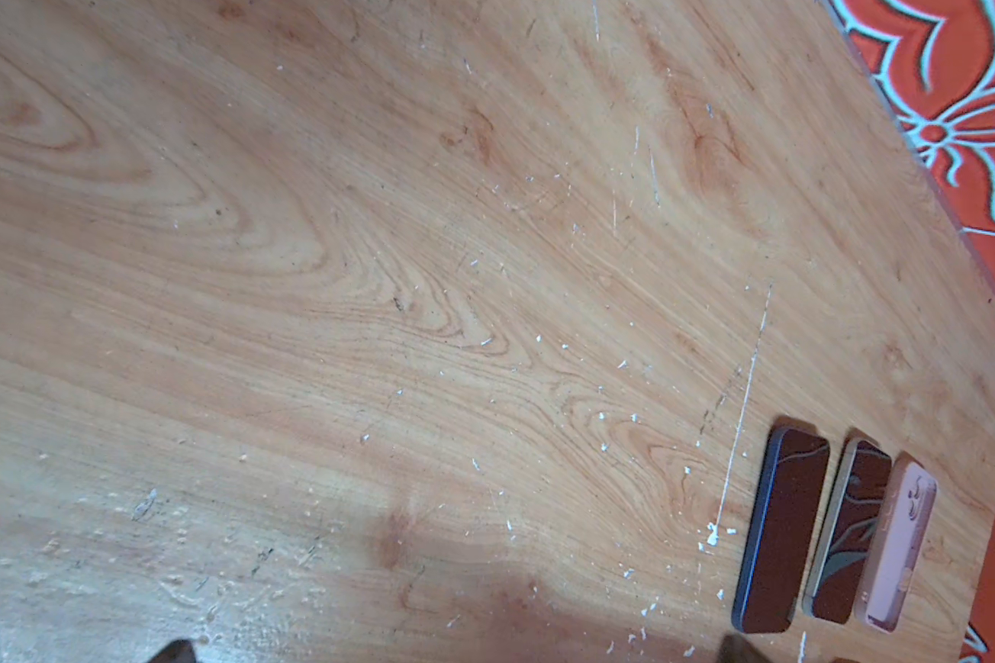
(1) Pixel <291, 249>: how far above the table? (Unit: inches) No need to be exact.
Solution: 0 inches
